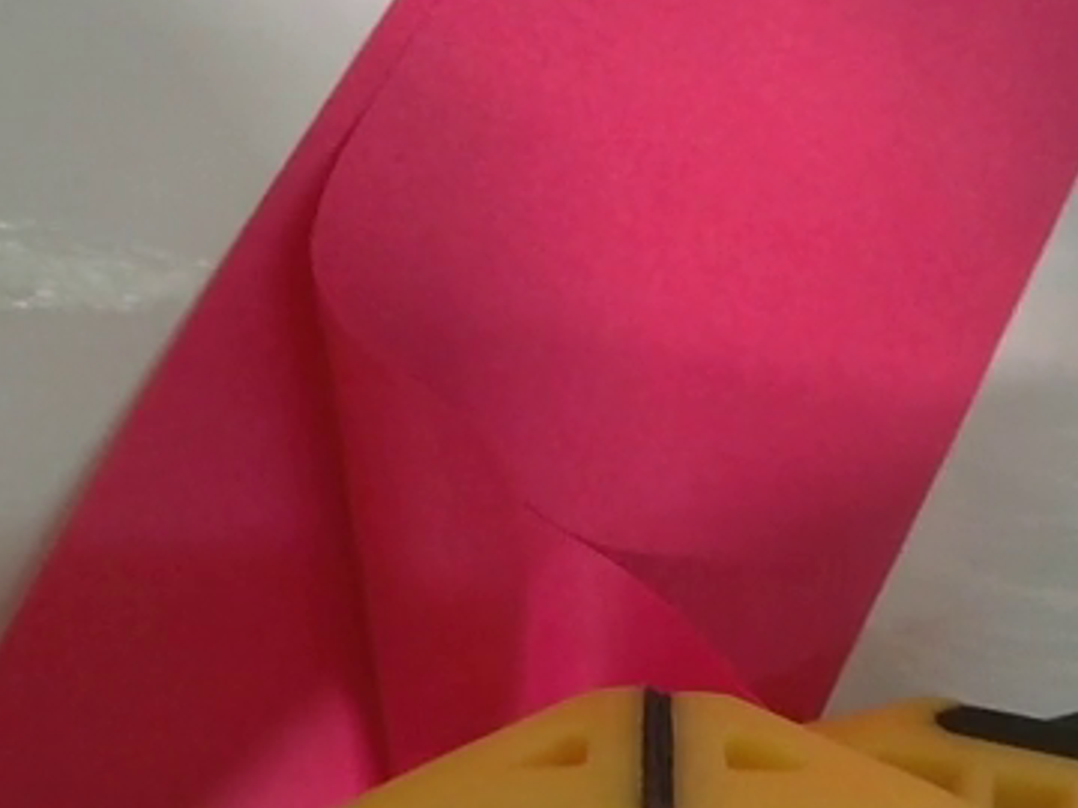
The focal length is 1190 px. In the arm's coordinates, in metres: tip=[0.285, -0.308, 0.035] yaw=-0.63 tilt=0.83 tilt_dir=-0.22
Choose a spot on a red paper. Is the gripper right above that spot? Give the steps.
Red paper: at (570, 381)
Spot straight below the gripper: (494, 668)
Offset right in the image ≈ 0.010 m
Offset up in the image ≈ 0.025 m
Image right, in the arm's axes = (cos(yaw), sin(yaw)) = (cos(-0.63), sin(-0.63)) = (0.808, -0.589)
Image up, in the arm's axes = (-sin(yaw), cos(yaw)) = (0.589, 0.808)
Move = offset right · image right + offset up · image up = 0.010 · (0.808, -0.589) + 0.025 · (0.589, 0.808) = (0.023, 0.014) m
New position = tip + move = (0.285, -0.308) + (0.023, 0.014) = (0.308, -0.294) m
Length of the move = √(0.023² + 0.014²) = 0.027 m
Lined up (within 0.02 m)? 0.027 ≥ 0.02, so no
